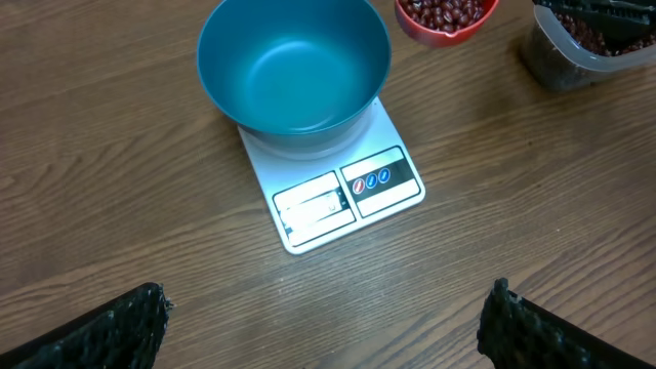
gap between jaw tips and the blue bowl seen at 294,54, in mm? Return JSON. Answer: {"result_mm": 310}
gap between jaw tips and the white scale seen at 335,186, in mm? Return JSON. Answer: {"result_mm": 238}
